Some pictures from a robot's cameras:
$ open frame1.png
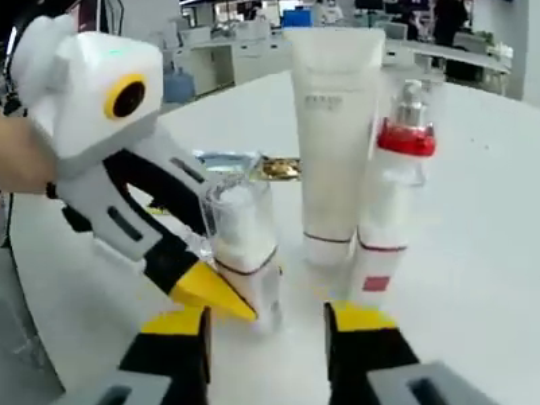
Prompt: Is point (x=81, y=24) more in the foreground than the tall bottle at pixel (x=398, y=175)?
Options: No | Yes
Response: No

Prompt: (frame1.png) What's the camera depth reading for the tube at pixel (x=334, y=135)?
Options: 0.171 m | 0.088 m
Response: 0.171 m

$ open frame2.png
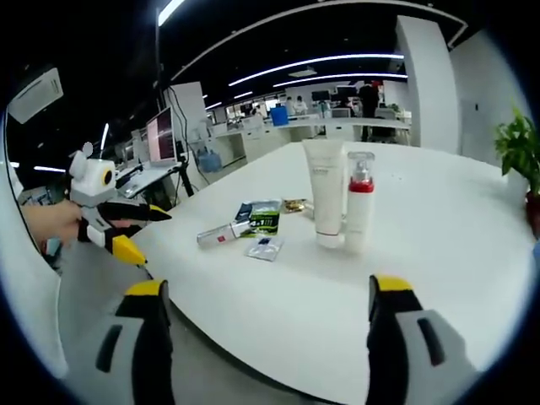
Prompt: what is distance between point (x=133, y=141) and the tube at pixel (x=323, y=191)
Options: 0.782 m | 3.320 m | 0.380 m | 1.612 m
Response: 1.612 m

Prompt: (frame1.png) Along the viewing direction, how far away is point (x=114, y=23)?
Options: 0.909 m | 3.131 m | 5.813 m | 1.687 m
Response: 3.131 m

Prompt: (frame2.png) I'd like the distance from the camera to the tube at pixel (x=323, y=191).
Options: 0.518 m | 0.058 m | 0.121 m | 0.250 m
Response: 0.250 m

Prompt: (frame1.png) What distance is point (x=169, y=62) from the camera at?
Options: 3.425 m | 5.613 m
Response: 3.425 m

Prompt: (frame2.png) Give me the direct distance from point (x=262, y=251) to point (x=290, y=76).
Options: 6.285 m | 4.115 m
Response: 6.285 m

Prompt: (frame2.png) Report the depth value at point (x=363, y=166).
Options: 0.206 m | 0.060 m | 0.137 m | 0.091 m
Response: 0.206 m

